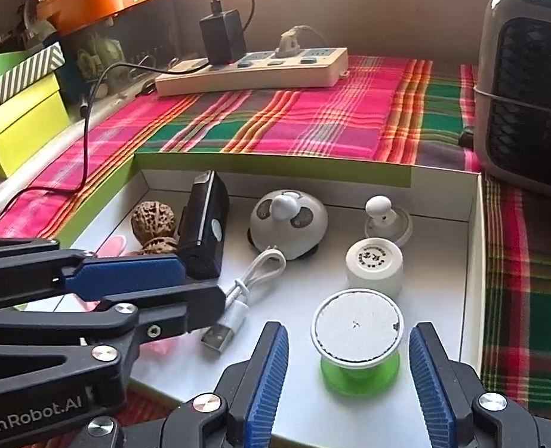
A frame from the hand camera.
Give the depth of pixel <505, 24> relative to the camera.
5.9 inches
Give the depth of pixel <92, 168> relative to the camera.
13.8 inches
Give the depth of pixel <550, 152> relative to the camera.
6.6 inches
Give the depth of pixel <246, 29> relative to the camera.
22.3 inches
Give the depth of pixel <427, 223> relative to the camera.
7.6 inches
